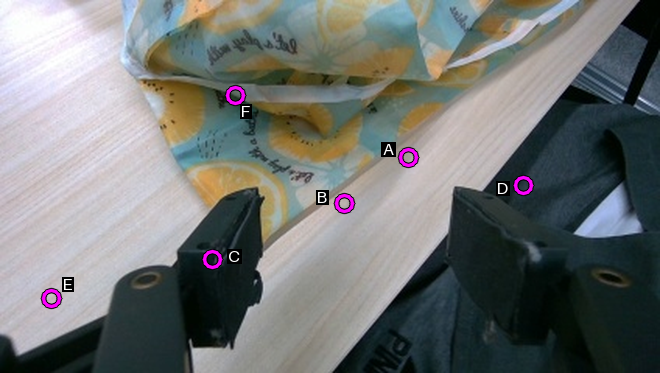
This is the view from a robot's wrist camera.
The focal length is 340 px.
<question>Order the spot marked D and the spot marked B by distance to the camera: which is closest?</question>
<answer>the spot marked B</answer>
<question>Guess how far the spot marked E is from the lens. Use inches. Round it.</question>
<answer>approximately 5 inches</answer>
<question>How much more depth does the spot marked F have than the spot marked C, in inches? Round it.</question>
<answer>approximately 3 inches</answer>
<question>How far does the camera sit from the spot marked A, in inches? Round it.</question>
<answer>approximately 7 inches</answer>
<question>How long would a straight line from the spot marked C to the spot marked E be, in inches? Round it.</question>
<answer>approximately 5 inches</answer>
